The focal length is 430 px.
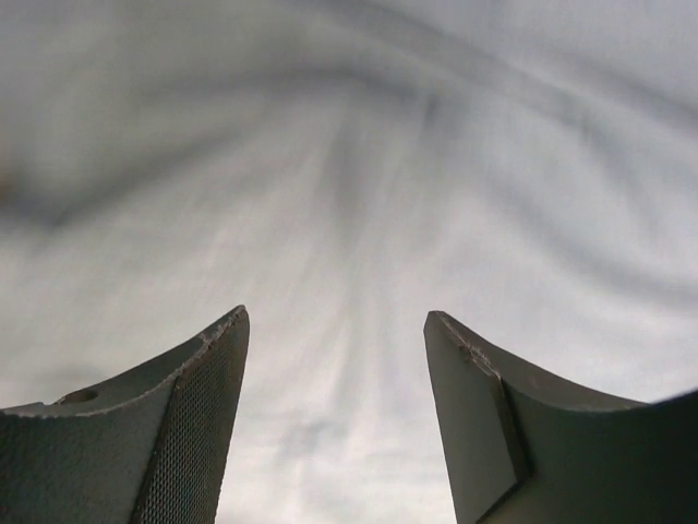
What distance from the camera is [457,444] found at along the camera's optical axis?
11.0cm

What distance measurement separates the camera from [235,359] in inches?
4.96

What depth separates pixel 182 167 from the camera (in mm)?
186

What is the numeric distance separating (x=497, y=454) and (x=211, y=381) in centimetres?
6.6

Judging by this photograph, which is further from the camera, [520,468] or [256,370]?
[256,370]

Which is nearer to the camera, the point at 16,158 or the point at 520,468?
the point at 520,468

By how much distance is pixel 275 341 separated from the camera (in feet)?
0.765

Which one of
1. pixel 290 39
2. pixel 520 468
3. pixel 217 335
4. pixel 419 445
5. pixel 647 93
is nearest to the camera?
pixel 520 468

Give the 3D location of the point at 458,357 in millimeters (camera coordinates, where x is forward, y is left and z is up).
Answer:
(108, -27, -24)

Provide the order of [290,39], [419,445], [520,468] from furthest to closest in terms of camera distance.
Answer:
1. [419,445]
2. [290,39]
3. [520,468]

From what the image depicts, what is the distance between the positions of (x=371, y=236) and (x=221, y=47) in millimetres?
103

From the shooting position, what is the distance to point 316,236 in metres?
0.207

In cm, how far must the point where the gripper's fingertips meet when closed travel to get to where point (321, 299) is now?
7.5

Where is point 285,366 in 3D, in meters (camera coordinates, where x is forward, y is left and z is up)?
(0.242, 0.037, -0.057)

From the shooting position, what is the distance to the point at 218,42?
0.166 meters

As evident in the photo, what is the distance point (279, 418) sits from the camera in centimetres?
26.1

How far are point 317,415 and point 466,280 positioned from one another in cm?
12.2

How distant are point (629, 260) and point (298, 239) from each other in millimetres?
177

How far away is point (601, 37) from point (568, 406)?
179 millimetres

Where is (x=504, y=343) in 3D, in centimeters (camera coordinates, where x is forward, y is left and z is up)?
(24.7, -8.9, -4.6)

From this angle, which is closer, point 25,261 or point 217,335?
point 217,335

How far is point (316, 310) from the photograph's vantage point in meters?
0.226

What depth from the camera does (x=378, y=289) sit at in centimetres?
22.3

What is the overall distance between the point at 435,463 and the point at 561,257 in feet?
0.540

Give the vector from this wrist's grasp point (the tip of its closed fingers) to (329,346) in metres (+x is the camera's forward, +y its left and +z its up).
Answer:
(0.089, 0.008, -0.027)

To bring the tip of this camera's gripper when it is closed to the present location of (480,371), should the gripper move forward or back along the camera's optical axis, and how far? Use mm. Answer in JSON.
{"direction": "back", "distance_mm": 58}

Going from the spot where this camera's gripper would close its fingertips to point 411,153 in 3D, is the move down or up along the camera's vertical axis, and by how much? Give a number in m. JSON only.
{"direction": "up", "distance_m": 0.068}
